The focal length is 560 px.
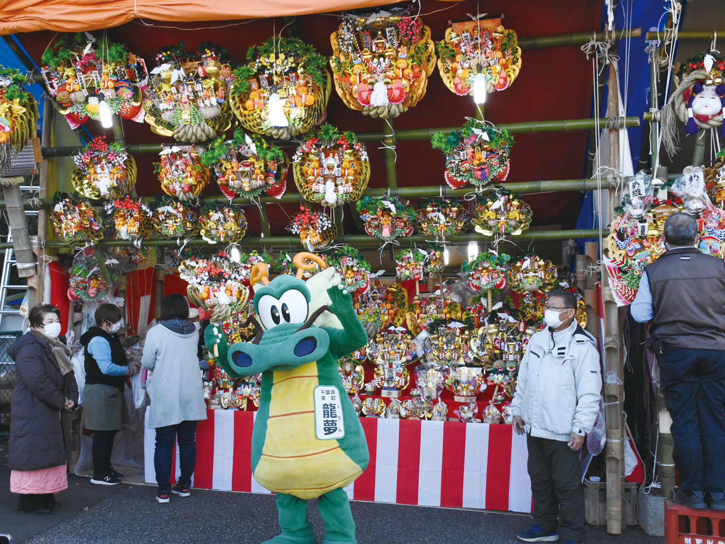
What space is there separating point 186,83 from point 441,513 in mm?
3370

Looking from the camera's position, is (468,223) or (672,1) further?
(468,223)

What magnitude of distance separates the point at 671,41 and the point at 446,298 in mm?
2229

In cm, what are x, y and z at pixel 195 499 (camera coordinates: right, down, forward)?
(-119, 162, 401)

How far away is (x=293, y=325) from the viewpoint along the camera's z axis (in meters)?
2.76

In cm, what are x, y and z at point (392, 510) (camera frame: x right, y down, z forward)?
(20, 160, 381)

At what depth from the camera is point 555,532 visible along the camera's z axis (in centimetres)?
337

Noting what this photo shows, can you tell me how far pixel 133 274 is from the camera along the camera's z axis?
18.2 ft

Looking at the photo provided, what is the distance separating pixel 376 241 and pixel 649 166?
7.06 feet

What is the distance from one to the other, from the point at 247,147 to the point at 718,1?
10.6 feet

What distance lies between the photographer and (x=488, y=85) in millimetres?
3479

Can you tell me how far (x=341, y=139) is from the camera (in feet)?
12.6

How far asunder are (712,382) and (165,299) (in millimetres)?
3492

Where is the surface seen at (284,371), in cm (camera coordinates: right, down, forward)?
(-39, 50, 281)

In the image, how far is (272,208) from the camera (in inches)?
214

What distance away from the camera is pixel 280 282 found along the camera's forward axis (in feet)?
9.31

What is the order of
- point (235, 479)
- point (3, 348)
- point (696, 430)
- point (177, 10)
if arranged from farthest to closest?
point (3, 348) > point (235, 479) > point (177, 10) > point (696, 430)

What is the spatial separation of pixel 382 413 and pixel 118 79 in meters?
3.01

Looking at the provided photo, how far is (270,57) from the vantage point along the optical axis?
12.0 ft

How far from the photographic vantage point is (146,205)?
4.32 metres

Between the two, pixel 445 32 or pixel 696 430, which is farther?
pixel 445 32

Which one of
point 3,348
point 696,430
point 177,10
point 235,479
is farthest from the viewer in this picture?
point 3,348

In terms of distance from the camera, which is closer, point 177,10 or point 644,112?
point 177,10
